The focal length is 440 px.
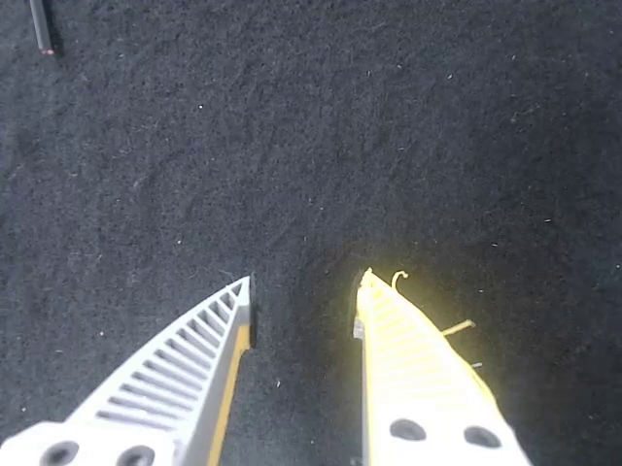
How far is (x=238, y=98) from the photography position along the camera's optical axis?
0.549 feet

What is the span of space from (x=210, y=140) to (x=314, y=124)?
0.04m

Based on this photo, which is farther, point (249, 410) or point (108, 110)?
point (108, 110)

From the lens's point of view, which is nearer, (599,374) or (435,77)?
(599,374)

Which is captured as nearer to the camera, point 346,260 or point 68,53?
point 346,260

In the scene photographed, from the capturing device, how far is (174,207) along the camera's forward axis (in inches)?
6.37

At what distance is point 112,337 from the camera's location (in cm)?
15.6

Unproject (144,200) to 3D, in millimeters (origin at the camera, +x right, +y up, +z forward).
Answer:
(-57, 10, 163)

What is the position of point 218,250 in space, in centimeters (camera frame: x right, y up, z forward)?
(-2.9, -0.9, 15.8)

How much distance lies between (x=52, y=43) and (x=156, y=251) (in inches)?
3.79

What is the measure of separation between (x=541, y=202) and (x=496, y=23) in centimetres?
6.9

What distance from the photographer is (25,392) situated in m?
0.15

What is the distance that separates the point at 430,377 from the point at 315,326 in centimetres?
6.6

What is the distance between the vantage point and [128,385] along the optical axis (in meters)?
0.09

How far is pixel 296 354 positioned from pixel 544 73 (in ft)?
0.44

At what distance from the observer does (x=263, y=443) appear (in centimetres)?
14.7

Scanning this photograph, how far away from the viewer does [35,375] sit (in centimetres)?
15.6

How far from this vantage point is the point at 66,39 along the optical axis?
0.579 ft

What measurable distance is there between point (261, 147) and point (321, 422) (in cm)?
9.8

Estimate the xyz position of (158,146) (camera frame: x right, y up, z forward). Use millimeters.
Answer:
(-53, 30, 166)

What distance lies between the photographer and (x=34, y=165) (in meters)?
0.17
